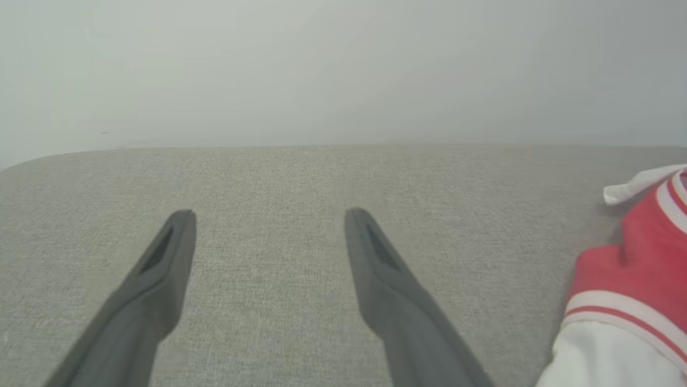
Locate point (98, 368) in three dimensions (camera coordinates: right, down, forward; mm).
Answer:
(-40, 29, 56)

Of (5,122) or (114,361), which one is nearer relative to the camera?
(114,361)

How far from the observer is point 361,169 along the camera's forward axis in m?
0.359

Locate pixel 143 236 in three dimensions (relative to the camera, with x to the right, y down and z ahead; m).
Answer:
(-0.148, 0.032, 0.261)

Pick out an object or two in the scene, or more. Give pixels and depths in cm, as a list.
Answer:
- plain pale wall (294, 28): 52.2 cm

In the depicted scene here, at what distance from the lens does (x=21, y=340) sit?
185 millimetres

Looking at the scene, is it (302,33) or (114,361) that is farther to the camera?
(302,33)

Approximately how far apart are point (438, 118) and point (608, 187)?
312 millimetres

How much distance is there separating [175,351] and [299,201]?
0.500ft

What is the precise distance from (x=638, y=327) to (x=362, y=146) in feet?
0.919

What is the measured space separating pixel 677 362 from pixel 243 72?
54.0 centimetres

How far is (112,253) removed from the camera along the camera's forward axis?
24.5cm

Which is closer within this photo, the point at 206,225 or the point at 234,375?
the point at 234,375

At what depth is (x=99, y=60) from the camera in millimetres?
524

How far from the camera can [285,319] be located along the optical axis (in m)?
0.209

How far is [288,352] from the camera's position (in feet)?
0.632

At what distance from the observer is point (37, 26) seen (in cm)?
48.9

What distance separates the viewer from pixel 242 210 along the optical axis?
293mm
